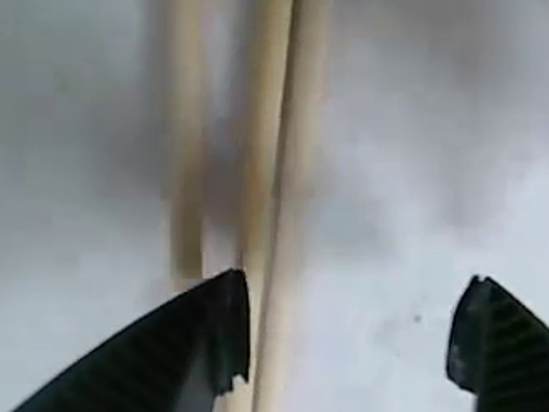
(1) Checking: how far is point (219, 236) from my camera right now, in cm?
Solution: Close to 16.6 centimetres.
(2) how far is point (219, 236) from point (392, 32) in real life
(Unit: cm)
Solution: ~5.8 centimetres
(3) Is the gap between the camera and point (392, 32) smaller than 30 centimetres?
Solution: Yes.
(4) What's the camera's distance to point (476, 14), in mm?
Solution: It's 155 millimetres away.
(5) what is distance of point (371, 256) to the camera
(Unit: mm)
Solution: Looks like 170 millimetres.
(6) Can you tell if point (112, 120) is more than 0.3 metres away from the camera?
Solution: No.
